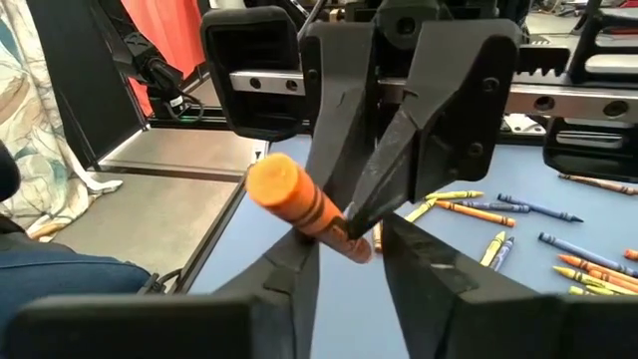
If the orange crayon near (x=282, y=189) were in the middle of the frame, which direction, left or right, would the camera turn to put the yellow crayon near (x=494, y=244) there instead?
=> Right.
If this photo were flipped top-to-bottom, on which side of centre would the yellow crayon near (x=494, y=244) be: left or right?
=> Right.
If the photo were read like a map with north at the top, which of the yellow crayon near (x=494, y=244) or the orange crayon near (x=282, y=189) would be further north?
=> The orange crayon.
